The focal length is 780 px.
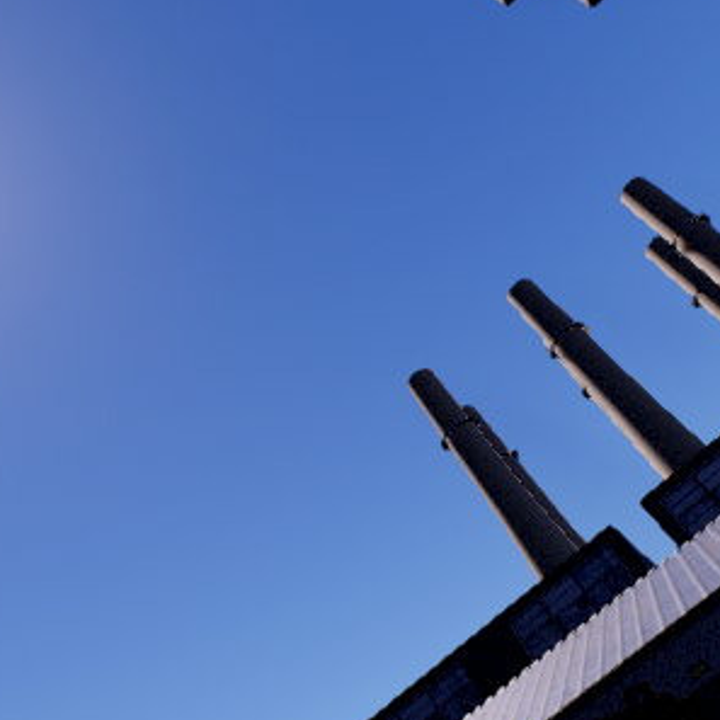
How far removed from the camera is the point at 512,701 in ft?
57.6

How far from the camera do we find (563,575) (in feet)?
77.2

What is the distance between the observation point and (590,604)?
22894 millimetres

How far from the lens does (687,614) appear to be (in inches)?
515

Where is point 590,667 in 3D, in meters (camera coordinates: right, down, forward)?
(4.58, 6.10, 14.83)

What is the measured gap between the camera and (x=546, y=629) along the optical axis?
76.5 feet

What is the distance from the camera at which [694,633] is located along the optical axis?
1830 centimetres

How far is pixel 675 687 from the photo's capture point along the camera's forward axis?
712 inches

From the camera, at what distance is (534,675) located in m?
18.5

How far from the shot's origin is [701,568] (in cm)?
1537
